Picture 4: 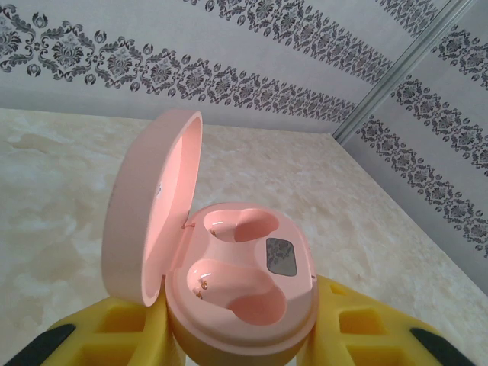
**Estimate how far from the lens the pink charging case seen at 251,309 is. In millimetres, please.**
about 78 mm

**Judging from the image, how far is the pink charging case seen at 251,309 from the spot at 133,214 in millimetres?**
about 42 mm

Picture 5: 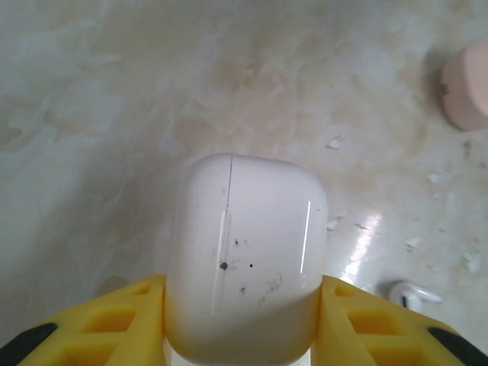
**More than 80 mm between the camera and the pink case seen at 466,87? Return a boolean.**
true

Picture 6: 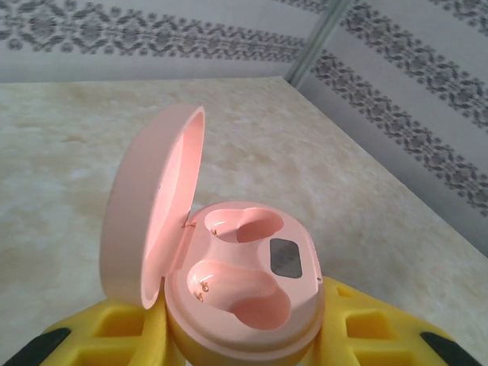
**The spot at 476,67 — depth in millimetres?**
about 634 mm

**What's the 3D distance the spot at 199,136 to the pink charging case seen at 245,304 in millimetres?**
about 51 mm

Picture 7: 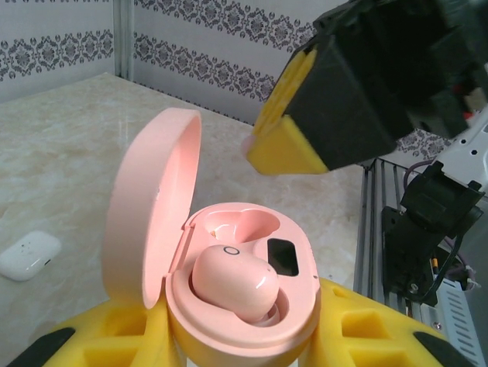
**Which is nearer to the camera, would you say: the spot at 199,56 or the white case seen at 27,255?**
the white case seen at 27,255

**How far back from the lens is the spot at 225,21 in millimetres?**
about 721 mm

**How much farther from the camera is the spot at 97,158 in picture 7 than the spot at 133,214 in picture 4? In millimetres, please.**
456 mm

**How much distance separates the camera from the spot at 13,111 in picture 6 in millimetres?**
about 355 mm

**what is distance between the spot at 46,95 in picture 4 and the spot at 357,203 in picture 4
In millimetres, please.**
about 572 mm

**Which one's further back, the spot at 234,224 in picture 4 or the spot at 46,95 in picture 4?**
the spot at 46,95 in picture 4

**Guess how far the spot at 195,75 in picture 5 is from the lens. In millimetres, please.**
about 185 mm

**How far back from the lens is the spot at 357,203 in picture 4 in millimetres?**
about 631 mm

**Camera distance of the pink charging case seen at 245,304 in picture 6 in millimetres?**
about 78 mm

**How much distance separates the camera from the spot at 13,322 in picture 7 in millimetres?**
about 280 mm

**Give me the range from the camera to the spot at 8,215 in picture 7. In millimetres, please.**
about 376 mm

